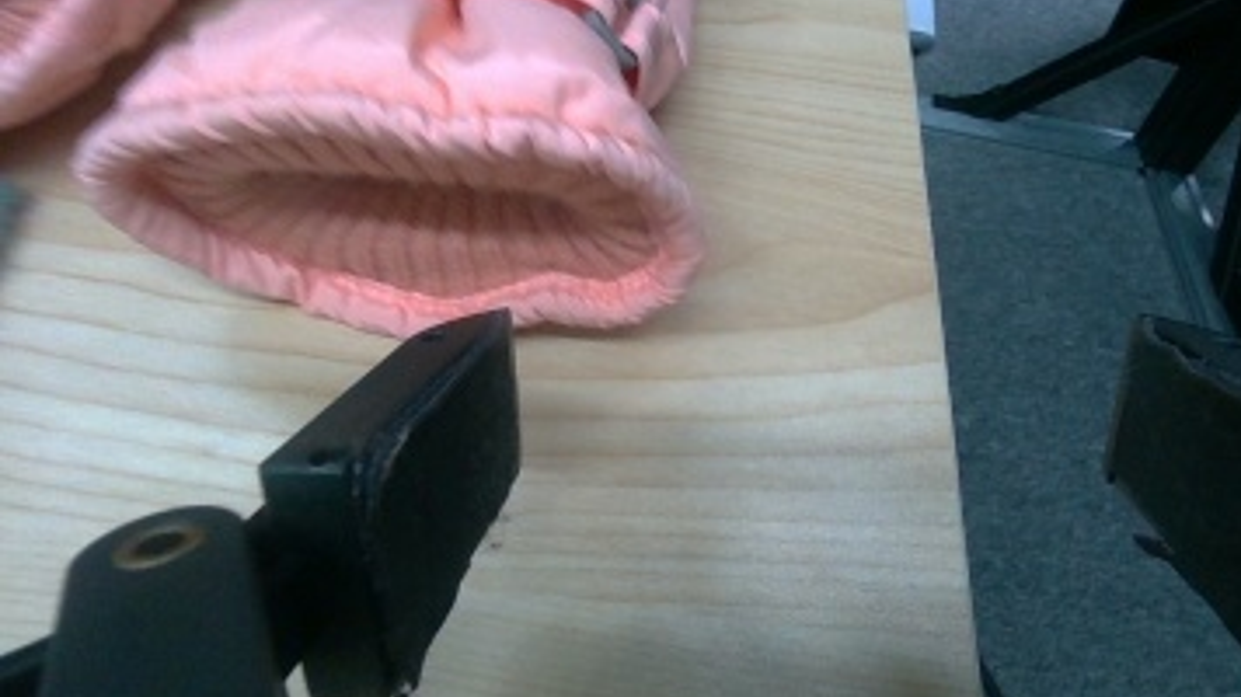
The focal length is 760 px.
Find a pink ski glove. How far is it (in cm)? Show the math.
Location: (360, 113)
Opposite edges: (106, 118), (650, 118)
Apparent size = 650 − 106 = 544 px
Physical size ≈ 7.8 cm
Depth = focal length × physical size / apparent size = 760 × 7.8 / 544 = 10.9 cm
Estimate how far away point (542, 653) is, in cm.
11.7
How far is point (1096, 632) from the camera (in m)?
0.761
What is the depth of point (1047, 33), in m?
1.469
